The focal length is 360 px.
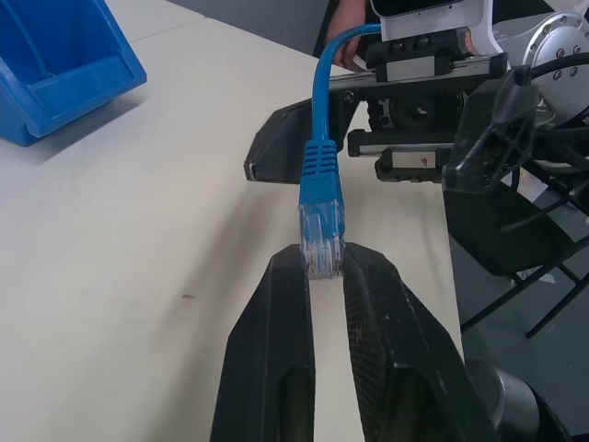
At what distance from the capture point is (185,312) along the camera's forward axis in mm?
189

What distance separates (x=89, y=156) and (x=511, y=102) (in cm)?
25.5

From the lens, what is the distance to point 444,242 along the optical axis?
0.984ft

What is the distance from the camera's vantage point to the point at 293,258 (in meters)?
0.09

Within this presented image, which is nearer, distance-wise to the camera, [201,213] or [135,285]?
[135,285]

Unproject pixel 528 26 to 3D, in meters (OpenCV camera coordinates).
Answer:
(0.134, -0.113, 0.205)

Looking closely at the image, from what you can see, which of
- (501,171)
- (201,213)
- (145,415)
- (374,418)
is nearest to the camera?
(374,418)

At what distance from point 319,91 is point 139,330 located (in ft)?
0.45

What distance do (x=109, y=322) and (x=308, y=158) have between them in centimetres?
13.3

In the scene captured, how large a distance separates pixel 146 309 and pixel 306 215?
0.13m

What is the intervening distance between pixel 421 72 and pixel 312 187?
0.267ft

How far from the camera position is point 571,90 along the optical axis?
222 millimetres

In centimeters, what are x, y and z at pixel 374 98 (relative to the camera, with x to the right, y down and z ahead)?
(3.5, -5.6, 16.1)

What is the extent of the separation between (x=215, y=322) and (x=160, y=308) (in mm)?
29

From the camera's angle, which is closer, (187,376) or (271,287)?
(271,287)

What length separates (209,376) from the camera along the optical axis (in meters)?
0.17

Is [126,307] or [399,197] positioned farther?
[399,197]

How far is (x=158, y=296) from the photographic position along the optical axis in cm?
19.1

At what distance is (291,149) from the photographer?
0.495 feet

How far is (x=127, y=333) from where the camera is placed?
17.2 centimetres

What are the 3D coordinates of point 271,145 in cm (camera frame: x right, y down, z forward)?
(-0.9, -3.0, 14.0)

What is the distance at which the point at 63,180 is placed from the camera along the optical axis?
23.0 centimetres

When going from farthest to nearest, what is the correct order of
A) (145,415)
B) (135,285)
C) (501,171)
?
(135,285)
(145,415)
(501,171)
